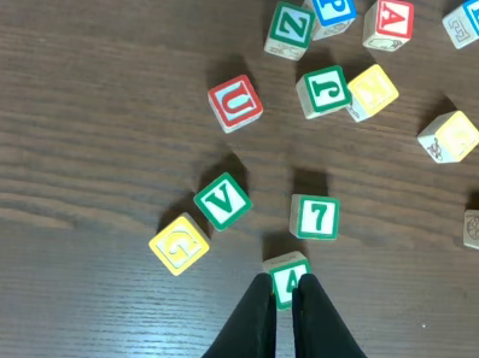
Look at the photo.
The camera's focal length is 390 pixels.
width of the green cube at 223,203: 1 inch.
